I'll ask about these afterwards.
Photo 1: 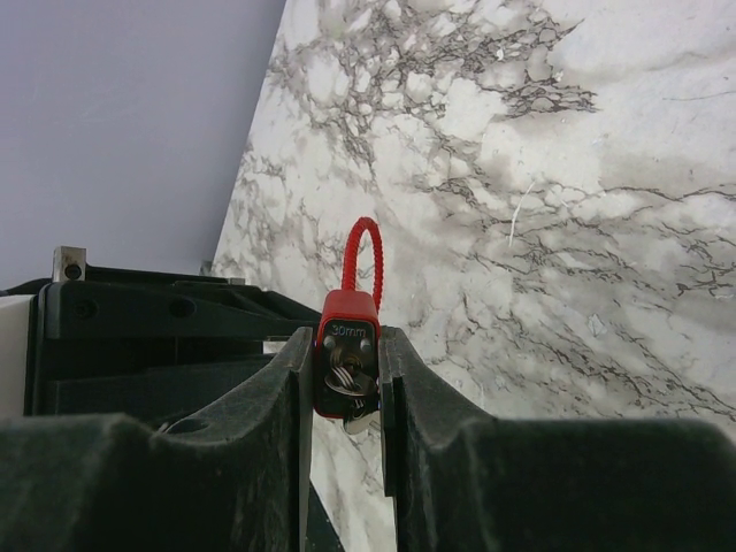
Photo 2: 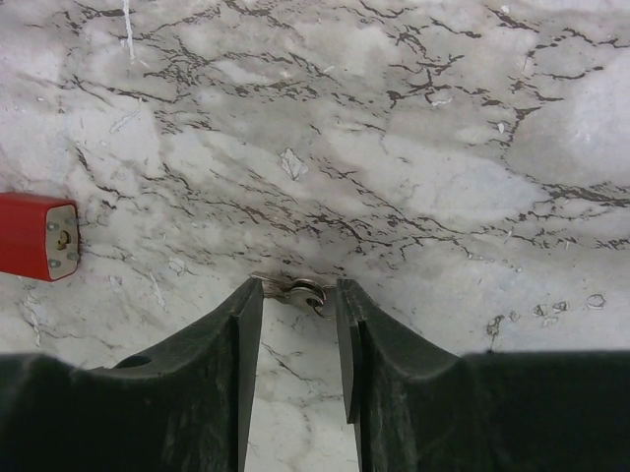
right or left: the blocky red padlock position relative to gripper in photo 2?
Left.
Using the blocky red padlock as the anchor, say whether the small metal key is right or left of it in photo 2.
Right.
